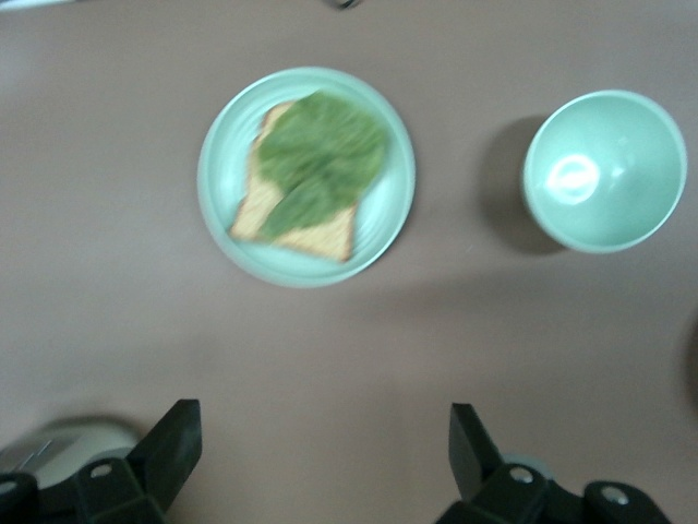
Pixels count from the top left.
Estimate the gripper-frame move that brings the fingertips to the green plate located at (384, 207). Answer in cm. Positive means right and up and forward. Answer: [4.1, 9.7, 25.5]
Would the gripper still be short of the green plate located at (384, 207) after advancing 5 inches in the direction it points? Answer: yep
